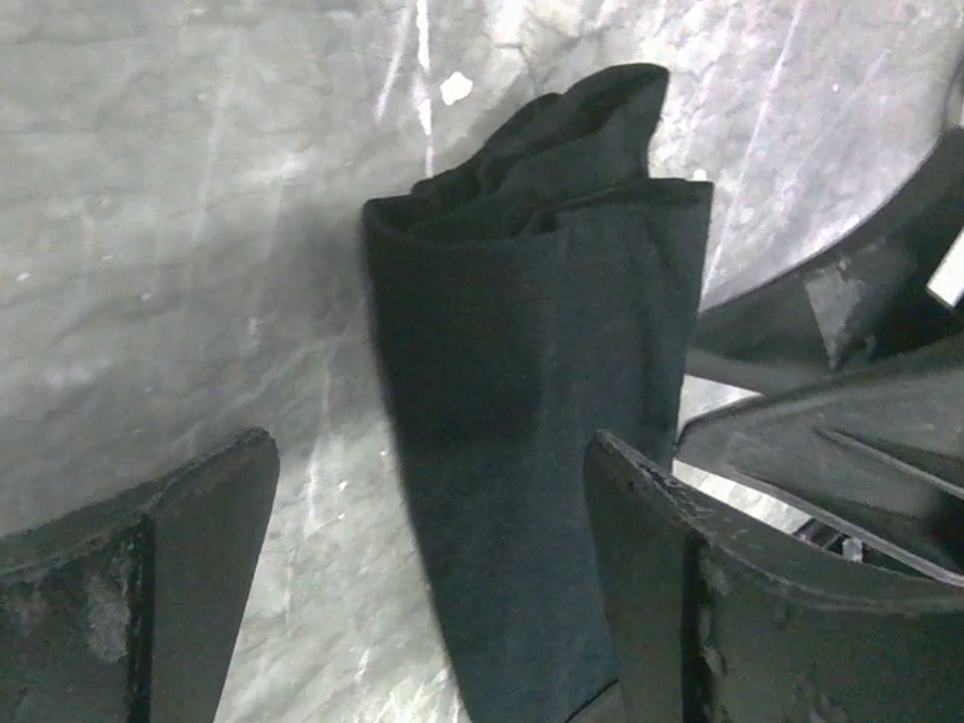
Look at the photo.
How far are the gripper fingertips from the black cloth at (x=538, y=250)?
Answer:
Around 5.1 cm.
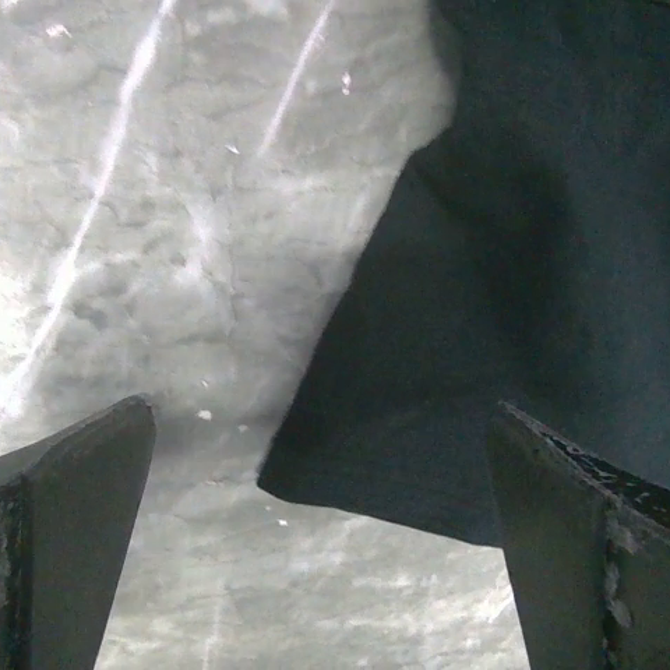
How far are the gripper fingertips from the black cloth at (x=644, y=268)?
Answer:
Around 10.6 cm.
